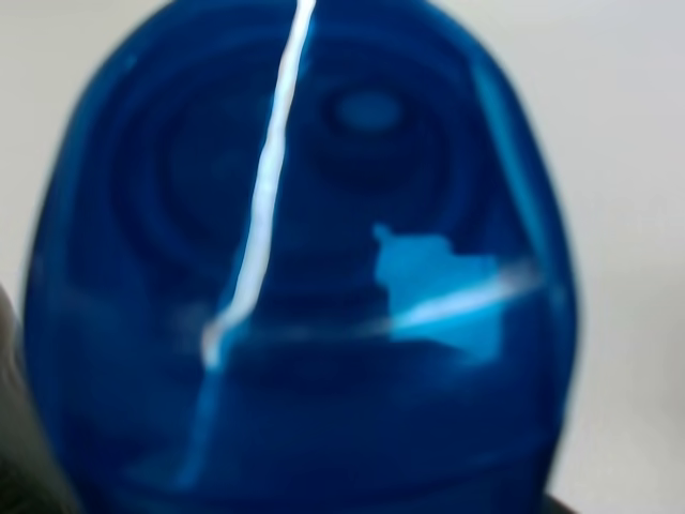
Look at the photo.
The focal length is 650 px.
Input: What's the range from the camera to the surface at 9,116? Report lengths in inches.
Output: 12.7 in
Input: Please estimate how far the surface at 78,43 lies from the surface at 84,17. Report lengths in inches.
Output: 1.1 in
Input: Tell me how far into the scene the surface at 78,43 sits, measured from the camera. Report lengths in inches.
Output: 14.5 in
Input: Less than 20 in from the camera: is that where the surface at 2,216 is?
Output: yep
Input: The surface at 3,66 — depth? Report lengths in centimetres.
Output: 35.6 cm
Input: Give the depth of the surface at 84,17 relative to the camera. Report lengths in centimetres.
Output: 38.6 cm
